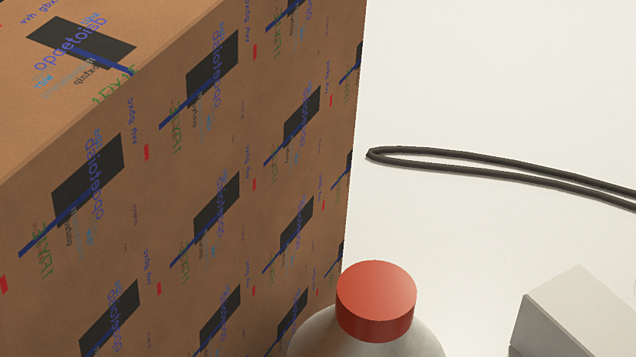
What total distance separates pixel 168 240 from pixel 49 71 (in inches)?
2.97

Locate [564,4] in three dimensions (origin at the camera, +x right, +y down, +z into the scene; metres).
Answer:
(0.199, -0.140, 0.798)

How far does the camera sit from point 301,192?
0.400m

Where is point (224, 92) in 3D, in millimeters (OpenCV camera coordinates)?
(-29, -27, 305)

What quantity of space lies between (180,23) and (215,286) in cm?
11.7

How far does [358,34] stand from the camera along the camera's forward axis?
15.43 inches

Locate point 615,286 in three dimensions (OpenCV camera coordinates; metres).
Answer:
(0.173, 0.063, 0.574)

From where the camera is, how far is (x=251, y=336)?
0.409 metres

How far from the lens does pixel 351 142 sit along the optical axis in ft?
1.421

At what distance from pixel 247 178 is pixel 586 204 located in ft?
1.115

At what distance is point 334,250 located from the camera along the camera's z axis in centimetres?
46.9

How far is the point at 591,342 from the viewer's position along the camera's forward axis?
488 mm

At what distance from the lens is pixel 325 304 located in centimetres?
48.9

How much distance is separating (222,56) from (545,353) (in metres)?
0.292

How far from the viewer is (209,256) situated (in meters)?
0.341

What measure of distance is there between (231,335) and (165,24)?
15.7cm

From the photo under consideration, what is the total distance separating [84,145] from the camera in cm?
24.7
